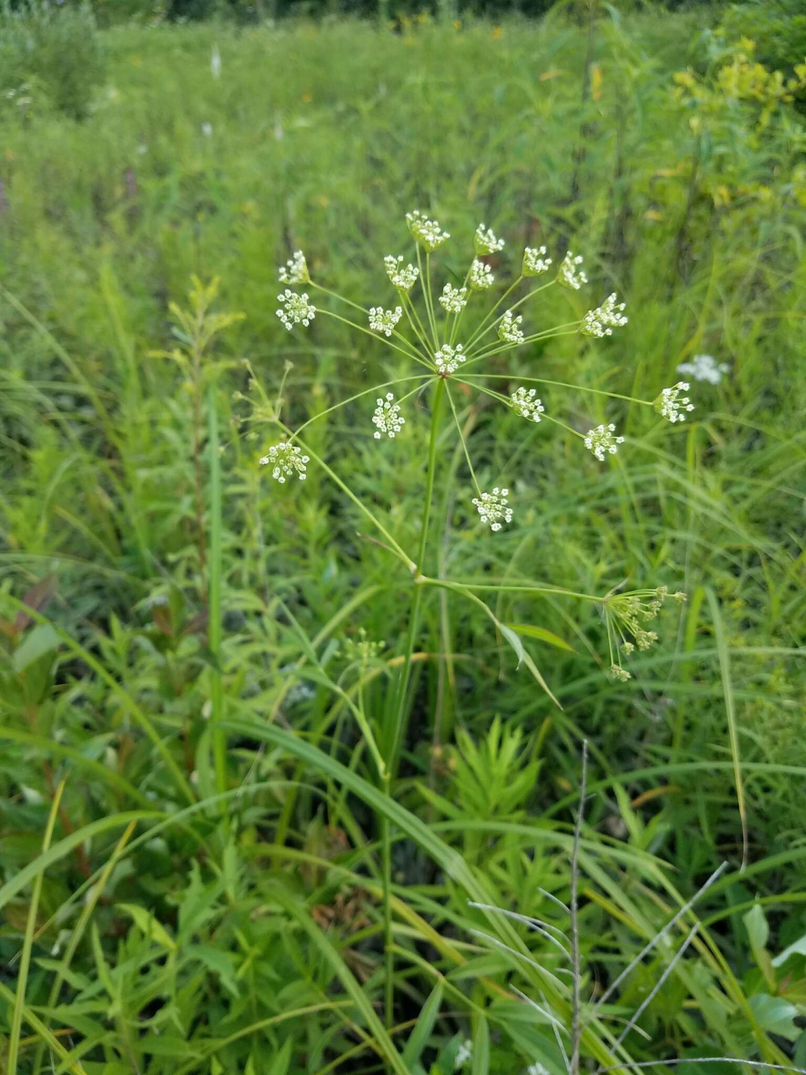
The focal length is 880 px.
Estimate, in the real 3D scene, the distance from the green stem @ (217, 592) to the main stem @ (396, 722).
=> 14.7 centimeters
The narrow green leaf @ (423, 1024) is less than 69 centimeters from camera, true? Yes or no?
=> yes
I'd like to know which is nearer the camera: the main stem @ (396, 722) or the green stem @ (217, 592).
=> the main stem
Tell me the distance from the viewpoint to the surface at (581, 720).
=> 63.4 centimeters
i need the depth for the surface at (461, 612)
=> 65.0 centimeters
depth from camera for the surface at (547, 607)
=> 62.3 centimeters
